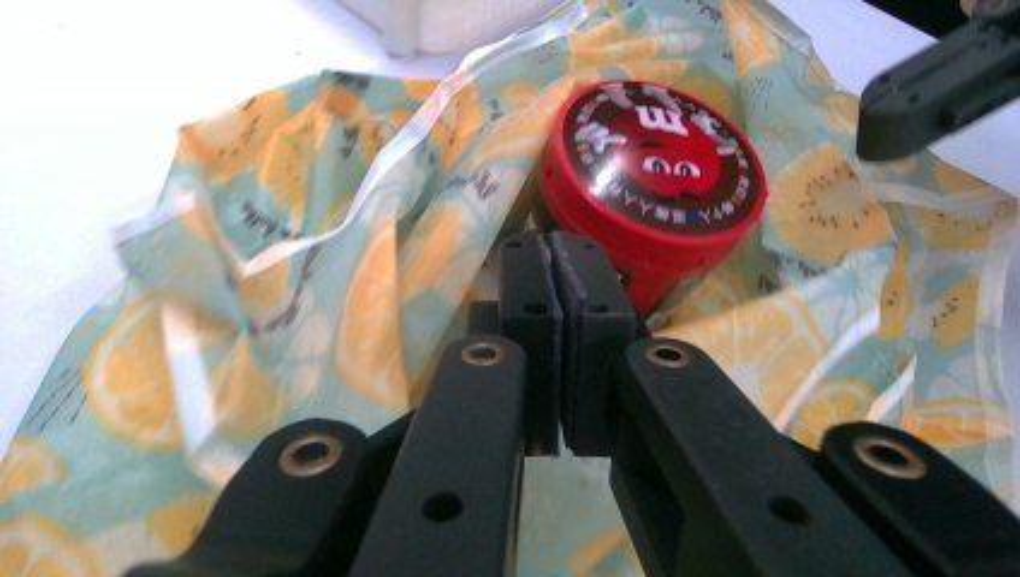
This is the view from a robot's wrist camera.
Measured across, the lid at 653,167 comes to 2.4 inches.
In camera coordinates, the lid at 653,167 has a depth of 5.6 inches.
